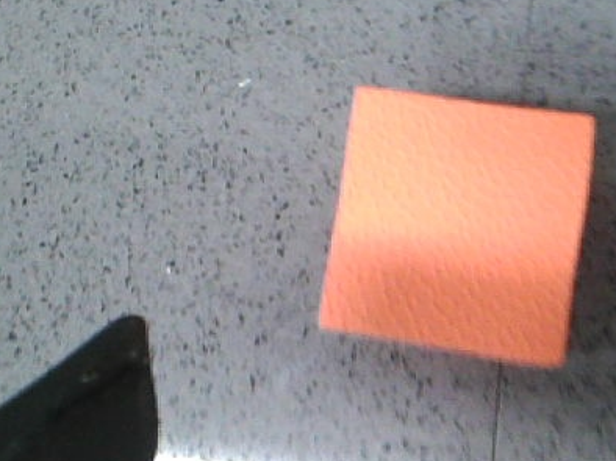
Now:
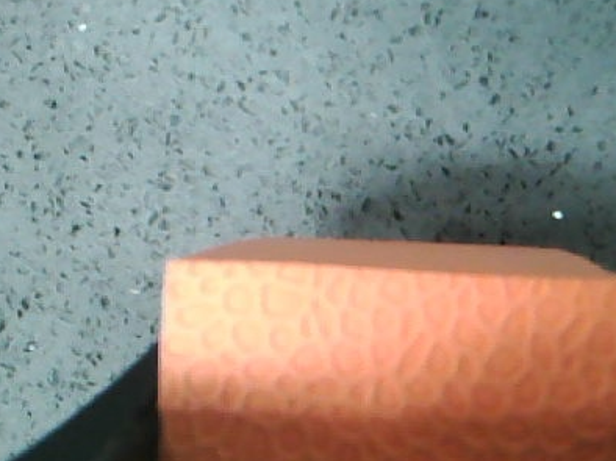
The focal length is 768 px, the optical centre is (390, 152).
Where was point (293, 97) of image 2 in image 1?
out of view
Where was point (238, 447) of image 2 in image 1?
moved
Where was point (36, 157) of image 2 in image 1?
out of view
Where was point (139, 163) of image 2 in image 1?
out of view
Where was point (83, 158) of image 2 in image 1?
out of view
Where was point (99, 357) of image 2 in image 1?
out of view
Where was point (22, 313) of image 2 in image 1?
out of view
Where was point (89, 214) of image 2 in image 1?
out of view
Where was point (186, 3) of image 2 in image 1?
out of view
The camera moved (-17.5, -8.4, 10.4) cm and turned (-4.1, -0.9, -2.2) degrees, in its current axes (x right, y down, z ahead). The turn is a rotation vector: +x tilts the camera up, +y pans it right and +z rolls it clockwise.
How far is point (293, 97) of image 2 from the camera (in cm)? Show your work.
Match in image 1: out of view, so can't triangulate
Depth by eye: about 18.8 cm
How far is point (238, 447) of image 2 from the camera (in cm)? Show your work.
Match in image 1: it moved, so can't triangulate
Depth by eye: about 9.1 cm
